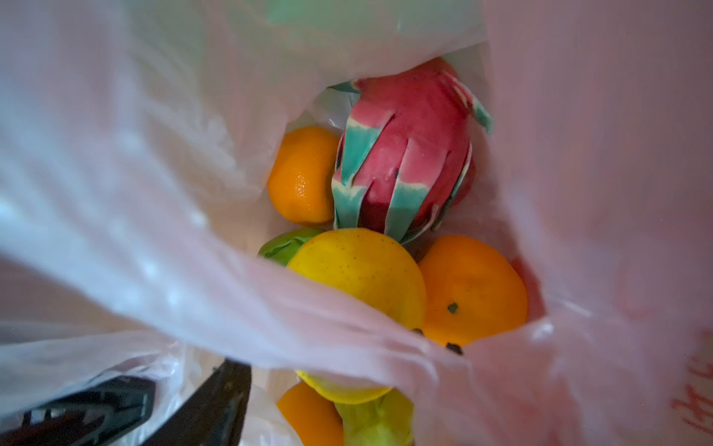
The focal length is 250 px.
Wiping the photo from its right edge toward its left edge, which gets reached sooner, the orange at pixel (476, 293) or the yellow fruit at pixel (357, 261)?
the orange
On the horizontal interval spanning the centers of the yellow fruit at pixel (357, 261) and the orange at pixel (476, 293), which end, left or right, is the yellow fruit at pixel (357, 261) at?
left
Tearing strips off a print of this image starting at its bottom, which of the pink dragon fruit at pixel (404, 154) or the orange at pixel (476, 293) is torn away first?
the orange
